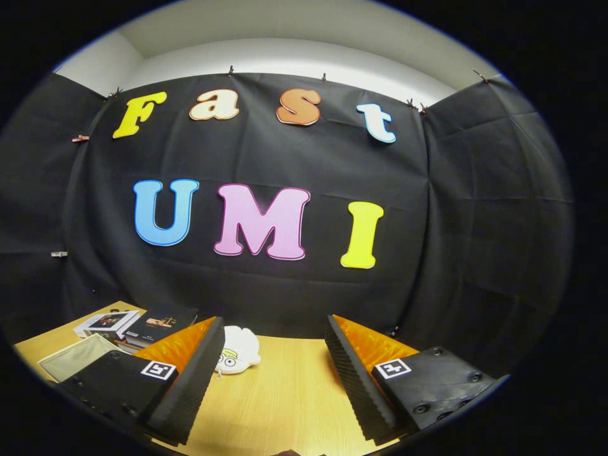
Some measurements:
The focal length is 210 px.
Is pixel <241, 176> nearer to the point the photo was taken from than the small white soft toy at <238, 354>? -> no
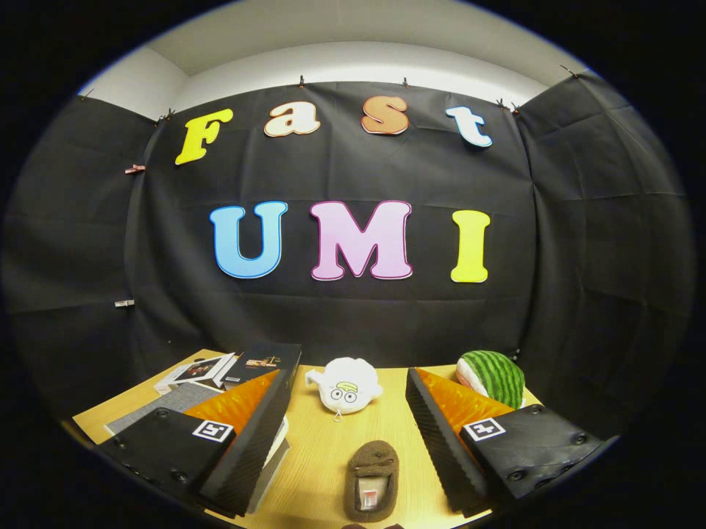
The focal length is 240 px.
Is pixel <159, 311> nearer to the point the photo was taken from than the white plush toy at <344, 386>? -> no
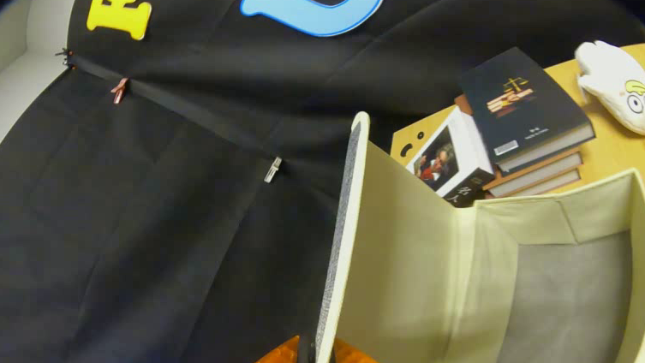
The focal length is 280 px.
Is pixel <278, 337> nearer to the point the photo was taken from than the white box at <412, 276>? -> no
